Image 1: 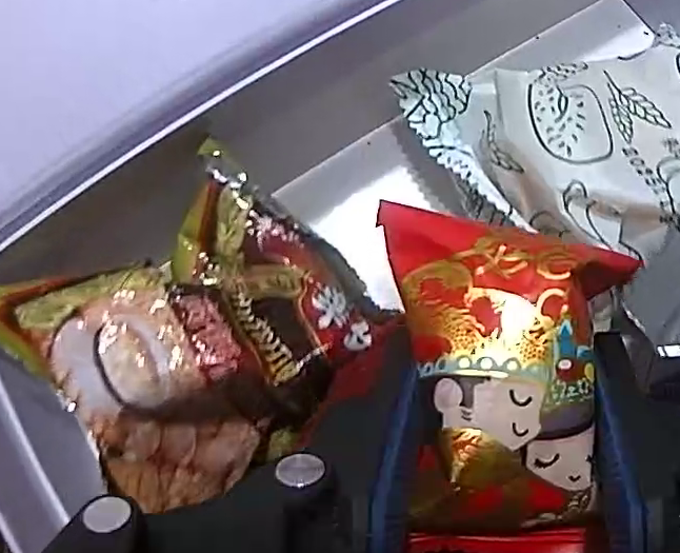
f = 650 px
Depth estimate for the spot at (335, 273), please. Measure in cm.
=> ~13.0 cm.
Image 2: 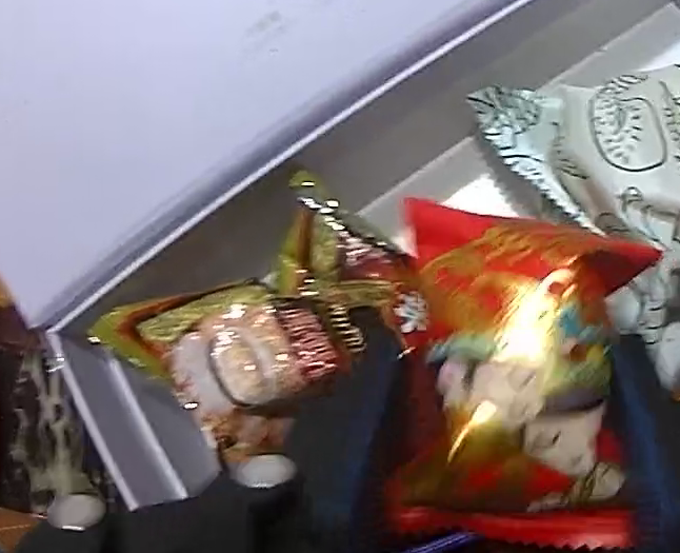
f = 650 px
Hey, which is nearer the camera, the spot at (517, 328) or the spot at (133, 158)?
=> The spot at (517, 328).
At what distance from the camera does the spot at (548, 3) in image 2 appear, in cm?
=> ~14.9 cm.
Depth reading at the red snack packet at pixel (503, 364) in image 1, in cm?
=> ~9.9 cm.
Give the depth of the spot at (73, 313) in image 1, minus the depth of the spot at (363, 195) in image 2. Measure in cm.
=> -6.5 cm.
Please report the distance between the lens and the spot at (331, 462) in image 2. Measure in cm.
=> ~8.8 cm.
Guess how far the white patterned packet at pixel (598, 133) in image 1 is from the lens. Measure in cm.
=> ~13.0 cm.
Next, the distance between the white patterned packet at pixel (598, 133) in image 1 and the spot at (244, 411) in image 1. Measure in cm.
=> ~9.4 cm.
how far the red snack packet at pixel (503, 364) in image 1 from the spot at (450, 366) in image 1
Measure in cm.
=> ~0.9 cm.
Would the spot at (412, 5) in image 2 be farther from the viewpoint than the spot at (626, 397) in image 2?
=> Yes.
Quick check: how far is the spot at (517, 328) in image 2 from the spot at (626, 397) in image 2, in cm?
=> ~2.2 cm.
